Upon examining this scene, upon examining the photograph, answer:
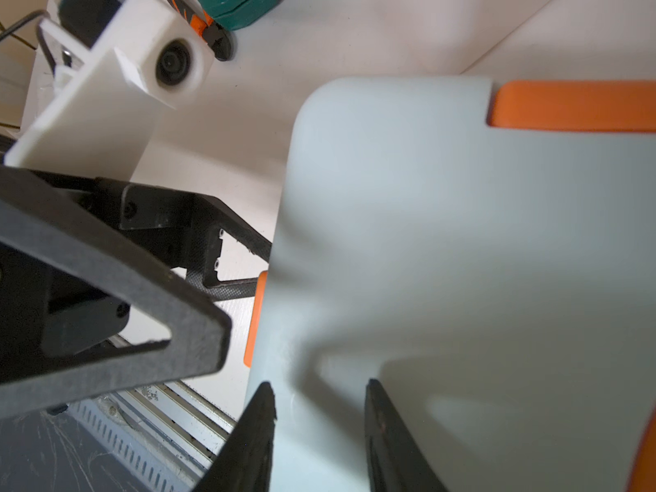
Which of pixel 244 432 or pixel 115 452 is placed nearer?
pixel 244 432

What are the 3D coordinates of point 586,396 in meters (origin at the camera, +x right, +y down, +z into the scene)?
(0.074, 0.041, 0.084)

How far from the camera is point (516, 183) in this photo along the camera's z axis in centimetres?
8.7

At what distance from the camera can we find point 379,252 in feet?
0.33

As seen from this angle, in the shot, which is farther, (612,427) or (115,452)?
(115,452)

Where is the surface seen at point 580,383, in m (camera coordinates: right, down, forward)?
(0.073, 0.037, 0.085)

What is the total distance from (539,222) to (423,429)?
72 millimetres

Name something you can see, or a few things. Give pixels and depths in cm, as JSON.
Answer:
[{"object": "lid", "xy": [469, 255], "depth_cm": 9.2}]

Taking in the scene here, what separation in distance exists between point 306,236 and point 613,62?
26.6 centimetres

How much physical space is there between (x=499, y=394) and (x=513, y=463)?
0.064 ft

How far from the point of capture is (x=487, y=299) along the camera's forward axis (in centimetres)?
9.1

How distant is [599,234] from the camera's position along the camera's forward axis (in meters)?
0.08

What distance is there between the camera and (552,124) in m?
0.08

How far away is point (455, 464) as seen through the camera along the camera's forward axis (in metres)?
0.09

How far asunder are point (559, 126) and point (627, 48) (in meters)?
0.22

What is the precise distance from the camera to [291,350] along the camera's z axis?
0.11 m

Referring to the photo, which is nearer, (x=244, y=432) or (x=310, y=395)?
(x=244, y=432)

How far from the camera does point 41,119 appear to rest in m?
0.11
